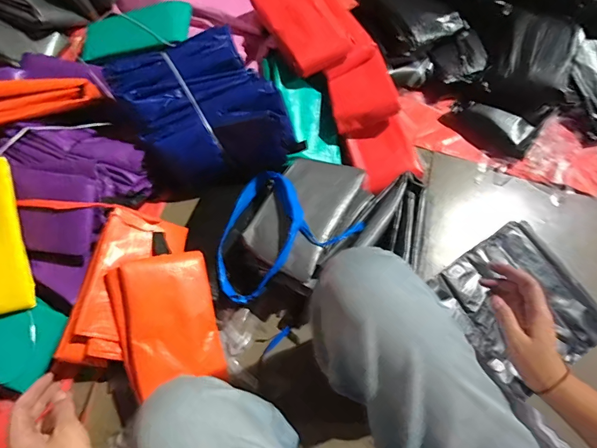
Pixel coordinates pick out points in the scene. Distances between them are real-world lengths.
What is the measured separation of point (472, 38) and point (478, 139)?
31.4cm

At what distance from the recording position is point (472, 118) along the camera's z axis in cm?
110.2

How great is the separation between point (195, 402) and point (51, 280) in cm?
58.2

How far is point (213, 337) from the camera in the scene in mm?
815

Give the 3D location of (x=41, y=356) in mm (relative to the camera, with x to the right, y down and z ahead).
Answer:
(-520, 269, 784)

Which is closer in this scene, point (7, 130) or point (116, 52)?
point (7, 130)

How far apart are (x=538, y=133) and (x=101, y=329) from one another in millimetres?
1215

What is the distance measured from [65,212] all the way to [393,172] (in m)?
0.787

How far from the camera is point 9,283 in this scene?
768 mm

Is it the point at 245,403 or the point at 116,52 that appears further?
the point at 116,52

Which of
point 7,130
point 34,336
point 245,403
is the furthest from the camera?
point 7,130

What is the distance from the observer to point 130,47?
110.0cm

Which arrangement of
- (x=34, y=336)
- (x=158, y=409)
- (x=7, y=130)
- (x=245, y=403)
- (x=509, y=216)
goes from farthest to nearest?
1. (x=509, y=216)
2. (x=7, y=130)
3. (x=34, y=336)
4. (x=245, y=403)
5. (x=158, y=409)

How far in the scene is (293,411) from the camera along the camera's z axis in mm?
817

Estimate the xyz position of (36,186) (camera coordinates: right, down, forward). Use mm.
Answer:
(-541, -78, 797)

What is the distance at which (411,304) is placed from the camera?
448 mm

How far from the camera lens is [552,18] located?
110.4 cm

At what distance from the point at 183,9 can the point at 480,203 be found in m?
0.998

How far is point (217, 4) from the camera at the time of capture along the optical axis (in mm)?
1185

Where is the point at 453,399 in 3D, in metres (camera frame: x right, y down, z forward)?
(0.176, 0.198, 0.432)

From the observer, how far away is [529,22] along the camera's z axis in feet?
3.627

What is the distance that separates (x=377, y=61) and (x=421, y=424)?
0.908 meters

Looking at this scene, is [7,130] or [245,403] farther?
[7,130]
